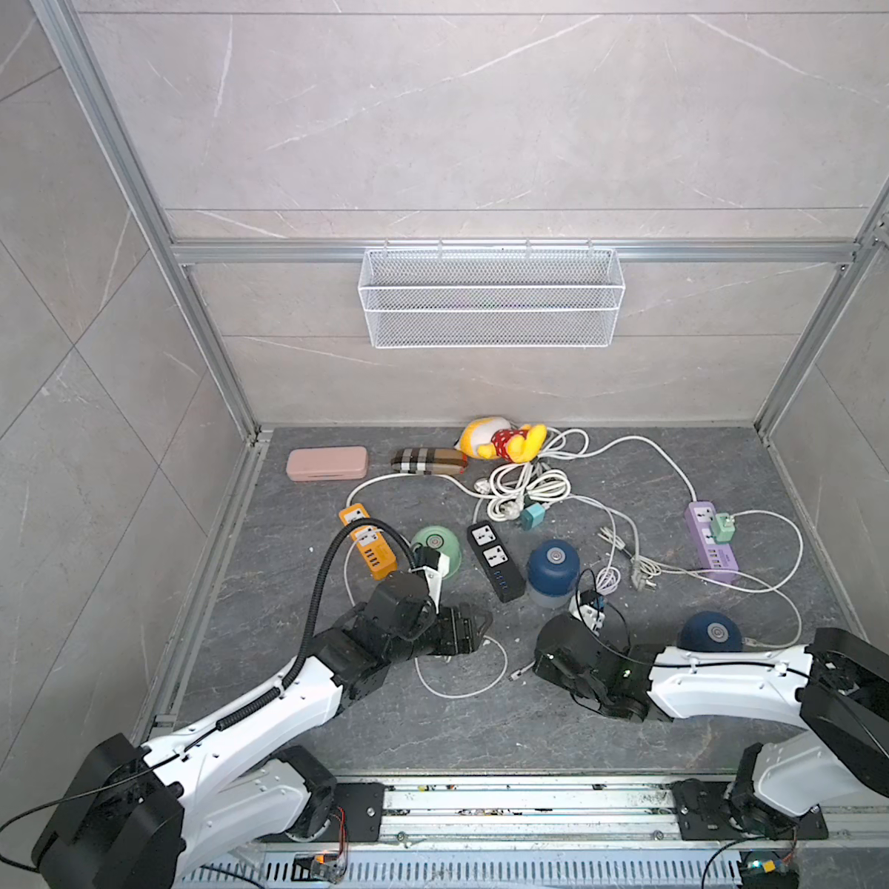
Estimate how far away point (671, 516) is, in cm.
108.0
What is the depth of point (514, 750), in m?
0.81
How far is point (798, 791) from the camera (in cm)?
58.3
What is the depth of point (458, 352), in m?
1.12
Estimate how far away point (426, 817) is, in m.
0.76
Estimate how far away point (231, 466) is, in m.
1.22
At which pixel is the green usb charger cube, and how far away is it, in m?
(724, 532), 0.979 m
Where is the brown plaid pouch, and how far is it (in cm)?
(418, 459), 112.3 cm
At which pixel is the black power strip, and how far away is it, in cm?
(506, 573), 96.9 cm
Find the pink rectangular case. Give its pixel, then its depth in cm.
(318, 462), 115.2 cm
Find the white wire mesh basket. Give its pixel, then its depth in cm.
(547, 304), 90.2 cm
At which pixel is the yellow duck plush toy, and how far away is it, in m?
(484, 437), 1.112 m
